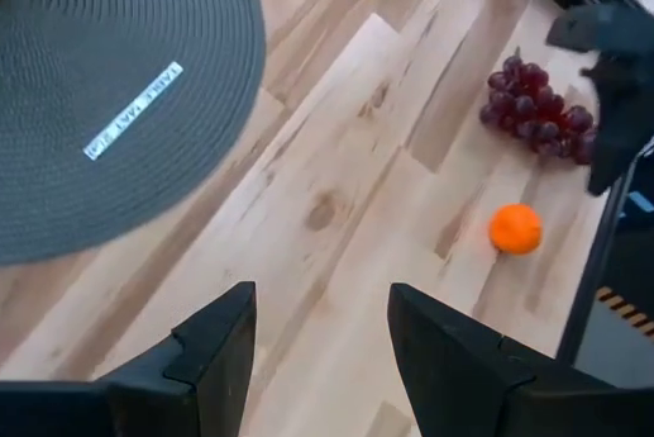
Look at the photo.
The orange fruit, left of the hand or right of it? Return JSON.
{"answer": "right"}

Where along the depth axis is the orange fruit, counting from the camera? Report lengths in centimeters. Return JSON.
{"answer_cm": 34}

